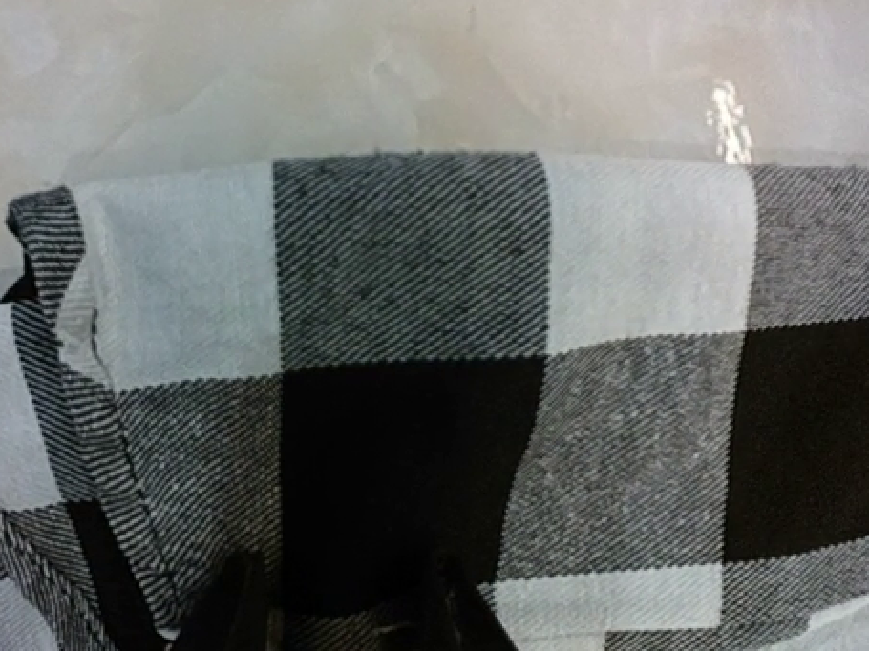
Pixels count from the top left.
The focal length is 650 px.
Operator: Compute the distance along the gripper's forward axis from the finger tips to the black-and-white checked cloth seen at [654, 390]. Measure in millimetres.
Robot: That'd be 11 millimetres.
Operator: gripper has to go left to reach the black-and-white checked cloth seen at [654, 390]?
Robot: no
